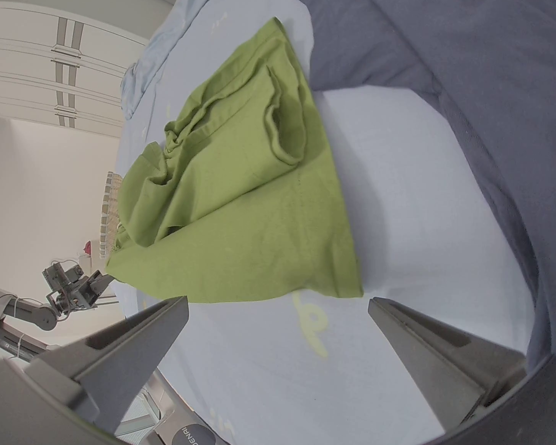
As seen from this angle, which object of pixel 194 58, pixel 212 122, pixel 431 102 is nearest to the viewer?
pixel 431 102

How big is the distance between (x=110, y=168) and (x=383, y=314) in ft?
9.041

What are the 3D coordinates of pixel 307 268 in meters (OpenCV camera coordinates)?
(0.017, 0.026, 0.112)

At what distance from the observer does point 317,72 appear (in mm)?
116

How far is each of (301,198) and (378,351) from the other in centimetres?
9.8

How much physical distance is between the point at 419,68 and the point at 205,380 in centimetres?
35.5

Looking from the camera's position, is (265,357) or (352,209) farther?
(265,357)

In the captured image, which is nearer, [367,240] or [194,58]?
[367,240]

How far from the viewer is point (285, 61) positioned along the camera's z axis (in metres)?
0.130

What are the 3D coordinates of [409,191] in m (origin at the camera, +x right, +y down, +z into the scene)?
(0.066, -0.015, 0.088)

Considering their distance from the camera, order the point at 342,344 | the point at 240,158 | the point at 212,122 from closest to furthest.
1. the point at 342,344
2. the point at 240,158
3. the point at 212,122

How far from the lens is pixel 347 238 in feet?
0.332

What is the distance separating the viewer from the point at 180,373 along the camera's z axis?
0.851ft

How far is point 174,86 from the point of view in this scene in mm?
340

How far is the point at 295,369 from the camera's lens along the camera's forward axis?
128 millimetres

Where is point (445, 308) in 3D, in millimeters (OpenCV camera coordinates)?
(79, 43, 74)

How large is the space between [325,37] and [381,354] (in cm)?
21.6

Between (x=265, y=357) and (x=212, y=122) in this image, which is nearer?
(x=265, y=357)

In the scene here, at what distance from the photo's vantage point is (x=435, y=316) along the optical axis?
7.7 cm

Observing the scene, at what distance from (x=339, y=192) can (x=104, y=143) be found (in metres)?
2.704

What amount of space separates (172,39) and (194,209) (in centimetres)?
65.2

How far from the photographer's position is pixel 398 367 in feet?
0.279

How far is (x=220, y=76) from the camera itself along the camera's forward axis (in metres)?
0.186
